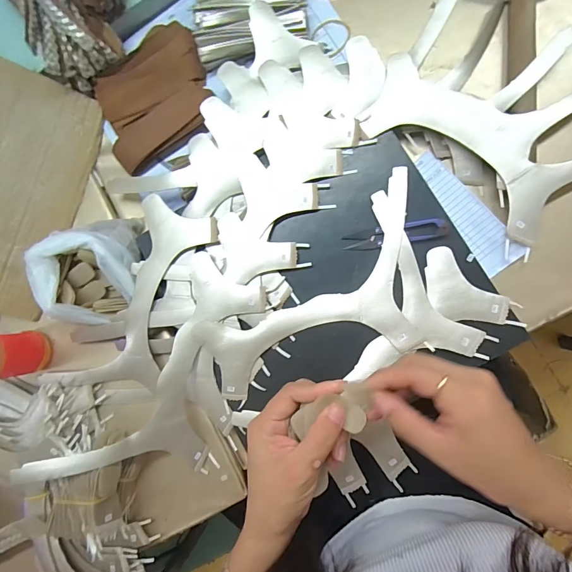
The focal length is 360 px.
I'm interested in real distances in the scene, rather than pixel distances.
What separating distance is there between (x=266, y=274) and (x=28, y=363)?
29.3 cm

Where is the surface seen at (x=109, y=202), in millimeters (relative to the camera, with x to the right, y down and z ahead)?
(-218, -104, 442)

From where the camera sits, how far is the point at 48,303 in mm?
381

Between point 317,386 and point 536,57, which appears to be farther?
point 536,57

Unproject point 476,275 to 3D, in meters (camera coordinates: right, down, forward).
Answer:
(0.188, -0.010, 0.351)

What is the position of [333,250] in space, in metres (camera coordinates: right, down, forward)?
(0.050, -0.038, 0.376)

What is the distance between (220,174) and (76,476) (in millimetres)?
335

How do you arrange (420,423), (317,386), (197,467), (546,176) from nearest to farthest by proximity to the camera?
(420,423) < (317,386) < (546,176) < (197,467)

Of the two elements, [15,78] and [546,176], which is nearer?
[546,176]

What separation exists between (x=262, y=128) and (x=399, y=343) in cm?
26.6

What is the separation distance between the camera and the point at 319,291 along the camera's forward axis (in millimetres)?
376

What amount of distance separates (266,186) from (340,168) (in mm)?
80

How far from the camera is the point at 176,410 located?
1.261ft

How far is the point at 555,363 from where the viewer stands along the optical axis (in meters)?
0.99

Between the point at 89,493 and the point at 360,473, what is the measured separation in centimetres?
26.8

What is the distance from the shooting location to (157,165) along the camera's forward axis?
0.43 m

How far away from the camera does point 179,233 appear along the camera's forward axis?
15.39 inches

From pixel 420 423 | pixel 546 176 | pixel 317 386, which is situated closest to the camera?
pixel 420 423

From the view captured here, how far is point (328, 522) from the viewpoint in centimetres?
39.1

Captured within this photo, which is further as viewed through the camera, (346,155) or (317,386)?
(346,155)

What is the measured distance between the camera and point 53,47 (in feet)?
1.29

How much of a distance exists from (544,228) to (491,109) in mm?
132

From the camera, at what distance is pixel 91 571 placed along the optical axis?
0.38 meters
